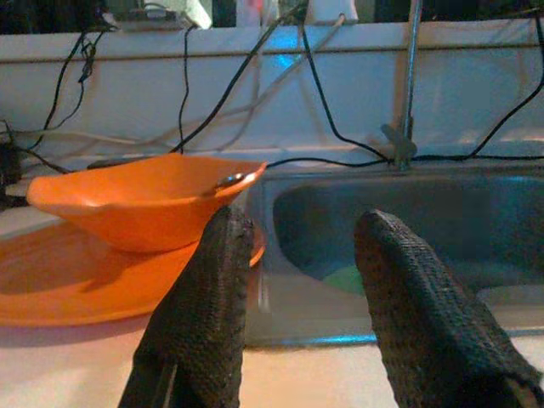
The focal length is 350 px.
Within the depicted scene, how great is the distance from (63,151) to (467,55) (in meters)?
0.71

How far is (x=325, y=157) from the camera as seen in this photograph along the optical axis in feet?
2.01

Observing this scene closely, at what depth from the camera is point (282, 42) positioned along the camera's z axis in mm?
537

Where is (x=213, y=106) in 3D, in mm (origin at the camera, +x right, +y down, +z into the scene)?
(-105, -164, 573)

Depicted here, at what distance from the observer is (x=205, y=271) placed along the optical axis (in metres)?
0.07

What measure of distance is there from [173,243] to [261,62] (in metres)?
0.38

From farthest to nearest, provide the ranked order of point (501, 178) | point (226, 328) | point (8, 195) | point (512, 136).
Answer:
point (512, 136) → point (501, 178) → point (8, 195) → point (226, 328)

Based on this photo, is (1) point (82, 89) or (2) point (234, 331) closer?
(2) point (234, 331)

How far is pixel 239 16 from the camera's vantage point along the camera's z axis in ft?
1.91

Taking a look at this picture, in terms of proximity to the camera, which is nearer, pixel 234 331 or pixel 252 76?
pixel 234 331

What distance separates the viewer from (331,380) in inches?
5.93

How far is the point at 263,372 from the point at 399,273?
110 mm

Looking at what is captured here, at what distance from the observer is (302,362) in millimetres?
162

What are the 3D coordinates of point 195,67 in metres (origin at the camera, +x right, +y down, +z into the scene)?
(-0.131, -0.221, 0.549)

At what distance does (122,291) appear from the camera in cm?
23.2

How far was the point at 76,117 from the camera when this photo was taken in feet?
1.90

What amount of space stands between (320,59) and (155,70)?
26.6cm

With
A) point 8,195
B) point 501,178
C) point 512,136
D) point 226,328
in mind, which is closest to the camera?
point 226,328

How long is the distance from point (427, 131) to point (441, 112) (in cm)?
3.9

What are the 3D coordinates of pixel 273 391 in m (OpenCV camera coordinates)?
(-0.001, 0.080, 0.146)

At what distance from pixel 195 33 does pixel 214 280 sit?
1.821 ft

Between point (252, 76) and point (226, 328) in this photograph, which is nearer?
point (226, 328)

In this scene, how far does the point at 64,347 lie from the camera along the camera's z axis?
0.18 m
